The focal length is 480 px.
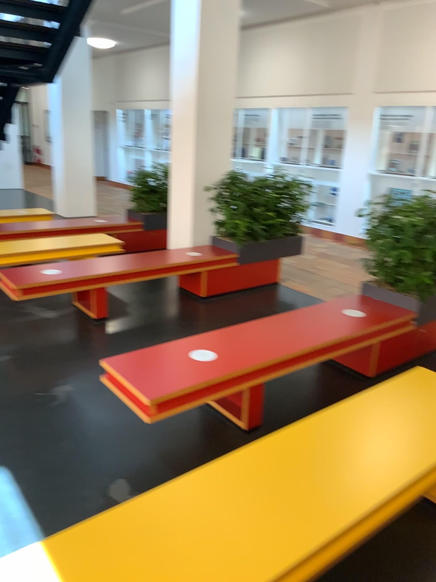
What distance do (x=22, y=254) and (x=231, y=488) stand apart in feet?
12.5

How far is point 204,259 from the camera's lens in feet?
15.8

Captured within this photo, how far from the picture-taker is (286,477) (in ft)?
5.73

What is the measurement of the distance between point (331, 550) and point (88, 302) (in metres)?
3.22

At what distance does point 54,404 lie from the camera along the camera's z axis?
2922 millimetres

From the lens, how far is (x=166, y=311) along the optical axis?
4.44 m

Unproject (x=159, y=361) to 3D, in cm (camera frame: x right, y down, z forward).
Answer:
(-31, 41, 261)

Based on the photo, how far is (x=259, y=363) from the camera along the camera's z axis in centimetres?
265

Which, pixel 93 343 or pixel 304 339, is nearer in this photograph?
pixel 304 339

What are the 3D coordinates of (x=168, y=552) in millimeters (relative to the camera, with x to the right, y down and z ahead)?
(-143, 778, 1405)

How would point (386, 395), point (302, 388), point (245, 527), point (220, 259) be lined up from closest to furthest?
point (245, 527)
point (386, 395)
point (302, 388)
point (220, 259)

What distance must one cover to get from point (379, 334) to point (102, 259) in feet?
8.63

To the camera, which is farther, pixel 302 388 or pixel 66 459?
pixel 302 388

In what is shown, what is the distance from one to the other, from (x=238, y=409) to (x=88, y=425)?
0.86 m

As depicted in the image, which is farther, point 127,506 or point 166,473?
point 166,473

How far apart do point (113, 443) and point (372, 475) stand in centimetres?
140

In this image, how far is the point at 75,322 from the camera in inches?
165

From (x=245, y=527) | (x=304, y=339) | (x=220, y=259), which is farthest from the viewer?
(x=220, y=259)

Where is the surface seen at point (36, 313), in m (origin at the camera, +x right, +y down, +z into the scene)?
(-1.64, 0.26, 4.37)

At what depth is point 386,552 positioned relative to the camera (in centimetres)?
199

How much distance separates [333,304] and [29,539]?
2477 mm

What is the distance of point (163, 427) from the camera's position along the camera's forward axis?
2.75 meters

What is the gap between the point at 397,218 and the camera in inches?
133
